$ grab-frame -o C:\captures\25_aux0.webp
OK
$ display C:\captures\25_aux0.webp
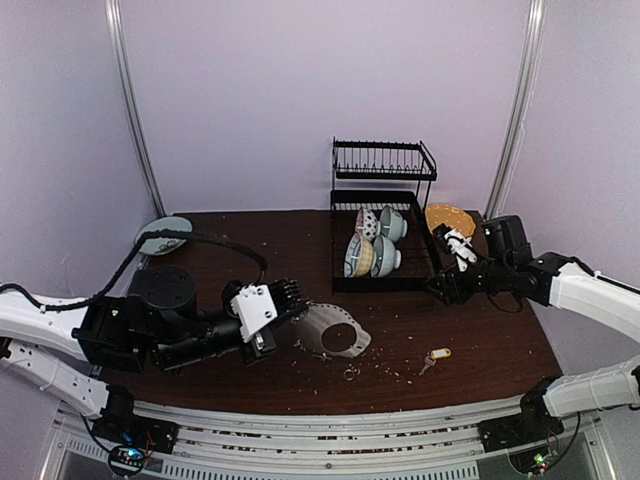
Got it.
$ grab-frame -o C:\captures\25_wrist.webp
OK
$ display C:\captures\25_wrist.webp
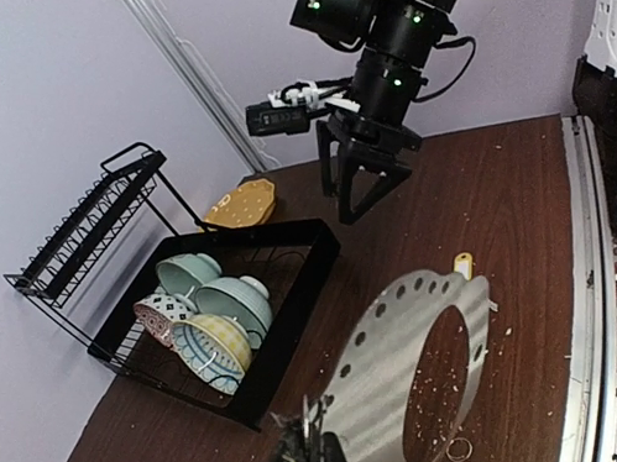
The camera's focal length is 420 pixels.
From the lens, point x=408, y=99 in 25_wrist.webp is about 34.2cm away.
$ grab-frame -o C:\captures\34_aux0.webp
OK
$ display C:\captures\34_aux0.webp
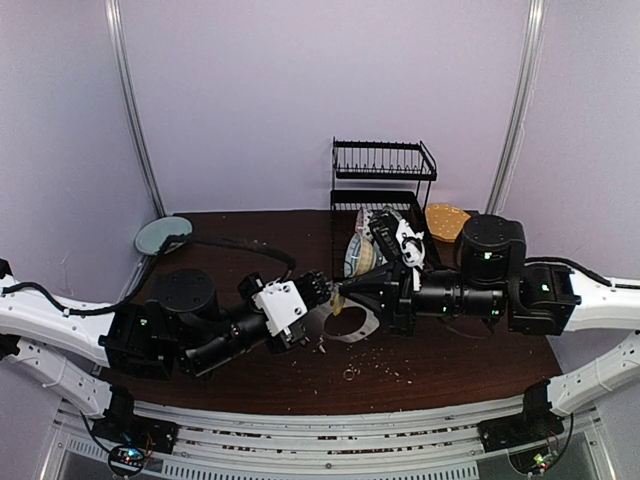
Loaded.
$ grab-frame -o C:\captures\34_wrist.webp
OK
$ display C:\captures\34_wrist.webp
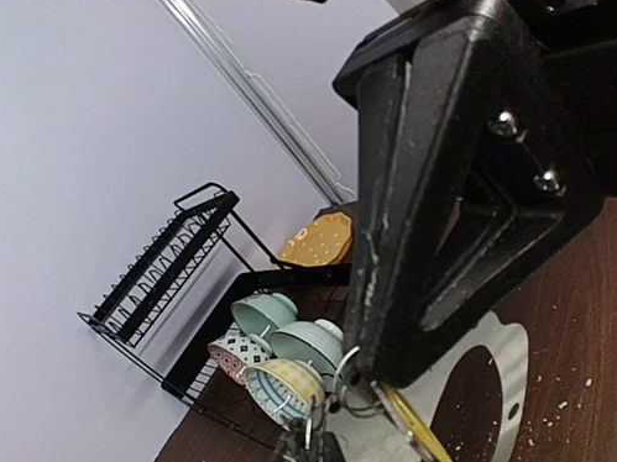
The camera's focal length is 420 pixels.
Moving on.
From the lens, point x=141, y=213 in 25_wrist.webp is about 77.3cm away.
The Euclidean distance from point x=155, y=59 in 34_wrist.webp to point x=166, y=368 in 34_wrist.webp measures 60.0cm.
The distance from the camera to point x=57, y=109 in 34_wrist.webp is 61.5cm.
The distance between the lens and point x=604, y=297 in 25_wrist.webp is 34.2cm.
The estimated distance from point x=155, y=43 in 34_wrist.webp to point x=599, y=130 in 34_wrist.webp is 85.2cm.
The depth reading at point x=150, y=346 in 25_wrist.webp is 67.0cm.
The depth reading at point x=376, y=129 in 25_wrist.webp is 32.7cm.
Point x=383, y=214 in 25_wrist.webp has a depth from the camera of 61.6cm.
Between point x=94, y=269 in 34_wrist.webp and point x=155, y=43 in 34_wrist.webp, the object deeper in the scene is point x=155, y=43 in 34_wrist.webp.
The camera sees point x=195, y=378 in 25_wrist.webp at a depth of 55.1cm.
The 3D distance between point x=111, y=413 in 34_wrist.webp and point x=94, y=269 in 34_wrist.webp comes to 24.8cm.
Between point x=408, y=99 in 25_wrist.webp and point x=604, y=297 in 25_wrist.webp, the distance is 27.6cm.
